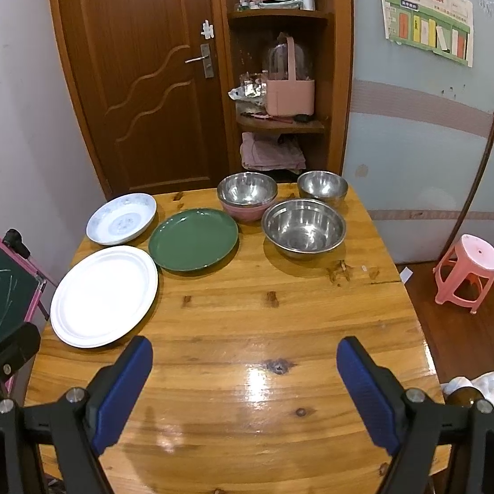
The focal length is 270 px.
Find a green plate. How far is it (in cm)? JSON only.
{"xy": [195, 238], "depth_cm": 52.7}
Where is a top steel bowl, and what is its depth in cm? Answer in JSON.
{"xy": [318, 184], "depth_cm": 57.2}
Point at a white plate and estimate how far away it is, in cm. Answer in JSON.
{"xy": [109, 291], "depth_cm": 46.0}
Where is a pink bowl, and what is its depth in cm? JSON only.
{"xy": [239, 213], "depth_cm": 51.3}
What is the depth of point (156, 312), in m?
0.425
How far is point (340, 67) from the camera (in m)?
0.608
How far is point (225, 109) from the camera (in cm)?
128.6
